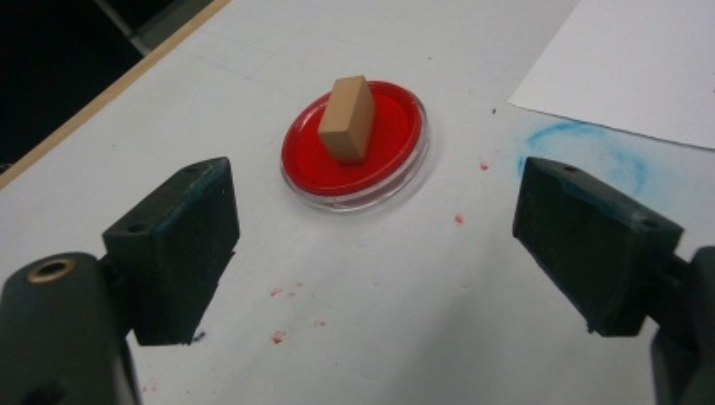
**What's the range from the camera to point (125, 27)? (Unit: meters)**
Point (125, 27) has a depth from the camera of 1.372 m.

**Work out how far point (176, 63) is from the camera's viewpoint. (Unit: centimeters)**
The z-distance from the camera to point (176, 63) is 35.3 cm.

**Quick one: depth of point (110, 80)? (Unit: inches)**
From the lens, point (110, 80) is about 56.7 in away.

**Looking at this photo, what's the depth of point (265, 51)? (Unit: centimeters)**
Point (265, 51) sits 30.2 cm from the camera.

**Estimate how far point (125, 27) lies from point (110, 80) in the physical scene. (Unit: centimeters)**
The segment joining point (110, 80) and point (125, 27) has a length of 21.4 cm.

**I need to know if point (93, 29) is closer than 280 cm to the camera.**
yes

